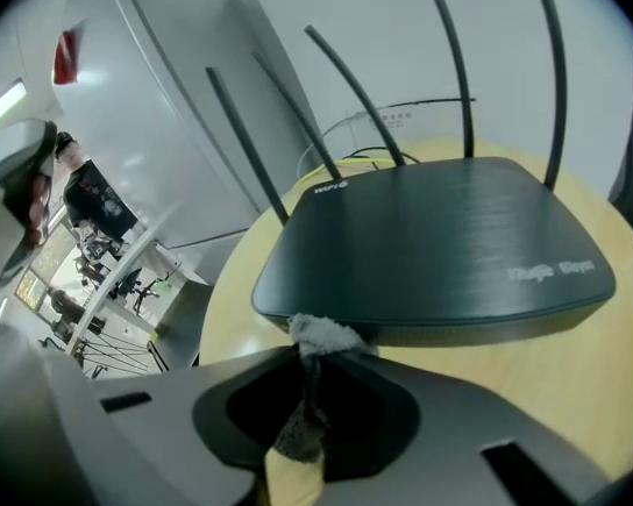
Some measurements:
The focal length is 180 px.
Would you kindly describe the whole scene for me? A black router with several upright antennas sits on a pale yellow round table, with a gripper in the foreground close to it. Cables run behind the router near a pale wall. On the left, the tilted view shows a person in a black T-shirt and dark cap, with other equipment further back in the room.
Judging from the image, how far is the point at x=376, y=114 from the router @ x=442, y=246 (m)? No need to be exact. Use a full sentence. Between the point at x=376, y=114 and the router @ x=442, y=246, the distance is 0.16 m.
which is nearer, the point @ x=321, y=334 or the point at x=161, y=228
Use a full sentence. The point @ x=321, y=334 and the point at x=161, y=228 differ in depth, and the closer of them is the point @ x=321, y=334.
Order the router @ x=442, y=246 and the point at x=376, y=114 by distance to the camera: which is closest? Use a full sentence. Of the router @ x=442, y=246 and the point at x=376, y=114, the camera is closer to the router @ x=442, y=246.
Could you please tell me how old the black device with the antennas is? I can't tell its age from the photo.
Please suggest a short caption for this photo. Gripper reaching toward a black router
